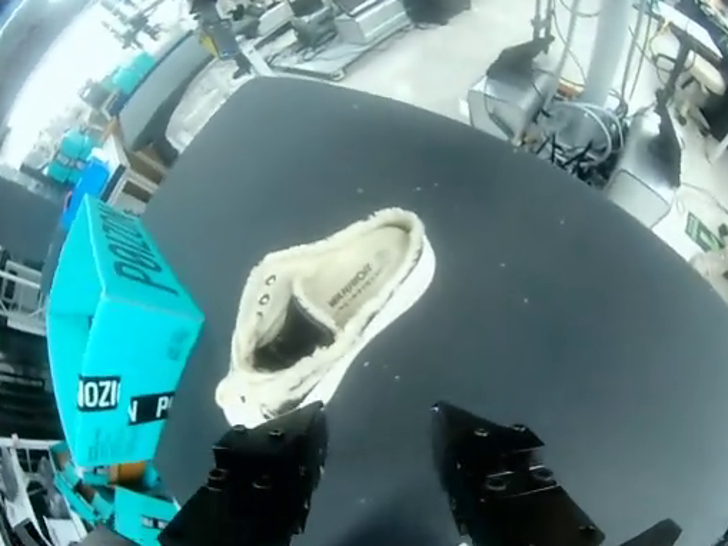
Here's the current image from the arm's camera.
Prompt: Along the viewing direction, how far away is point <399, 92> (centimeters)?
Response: 139.0 centimeters

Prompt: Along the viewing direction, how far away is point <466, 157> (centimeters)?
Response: 29.9 centimeters

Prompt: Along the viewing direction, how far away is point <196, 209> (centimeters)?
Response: 44.1 centimeters

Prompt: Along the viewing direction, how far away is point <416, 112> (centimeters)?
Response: 34.3 centimeters

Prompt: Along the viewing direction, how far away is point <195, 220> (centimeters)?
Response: 43.2 centimeters

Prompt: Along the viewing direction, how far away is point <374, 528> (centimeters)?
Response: 21.9 centimeters

